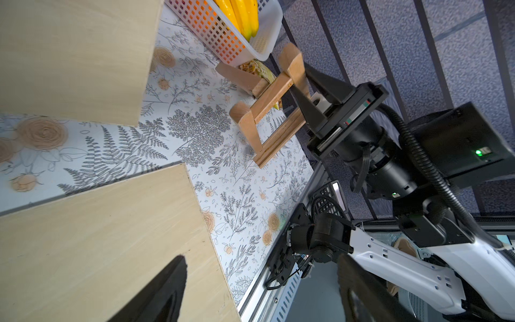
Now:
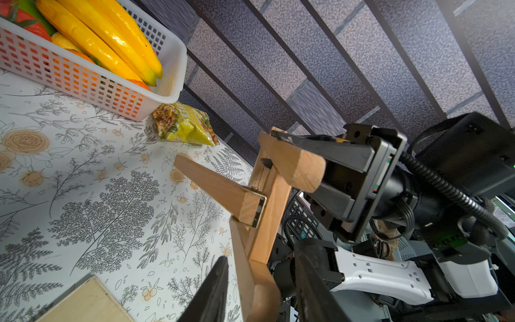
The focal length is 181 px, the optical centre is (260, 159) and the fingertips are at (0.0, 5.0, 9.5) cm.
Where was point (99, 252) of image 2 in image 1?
[188, 150]
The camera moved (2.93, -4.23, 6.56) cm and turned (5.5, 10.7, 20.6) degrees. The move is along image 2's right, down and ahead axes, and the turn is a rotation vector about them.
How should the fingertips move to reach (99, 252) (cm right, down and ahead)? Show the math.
Match in image 1: (188, 150)
Lens distortion: small
Corrected for the turn = (188, 150) rotated by (-5.5, -10.7, -20.6) degrees = (150, 202)
Parallax in x = 150 − 99 = 51 px
Pixels from centre = 150 − 260 = -110 px
Depth = (focal length × move right − pixels from centre × move ahead) ÷ parallax = (181 × 2.93 − (-110) × 6.56) ÷ 51 = (530.33 − (-721.6)) ÷ 51 = 1251.93 ÷ 51 = 24.5 cm
Right of the camera ≈ -21.8 cm
Down from the camera ≈ 11.8 cm
From the fingertips = (right, down, depth) − fingertips = (-21.8, 11.8, 24.5) − (0.0, 5.0, 9.5) = (-21.8, 6.8, 15.0) cm
Would closing now pinch that exact spot? no
